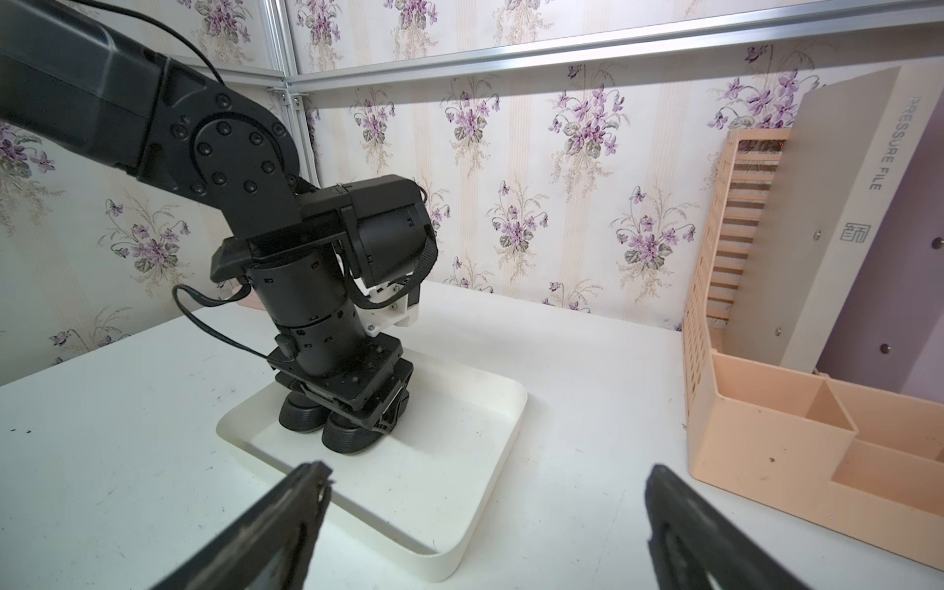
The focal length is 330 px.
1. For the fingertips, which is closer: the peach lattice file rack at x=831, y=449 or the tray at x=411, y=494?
My pick is the tray.
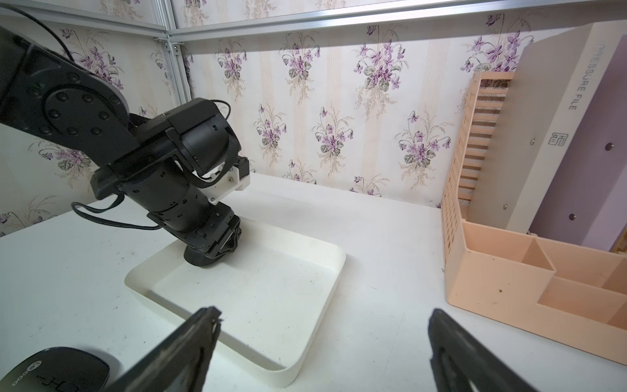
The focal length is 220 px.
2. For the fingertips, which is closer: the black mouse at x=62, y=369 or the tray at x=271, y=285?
My pick is the tray.
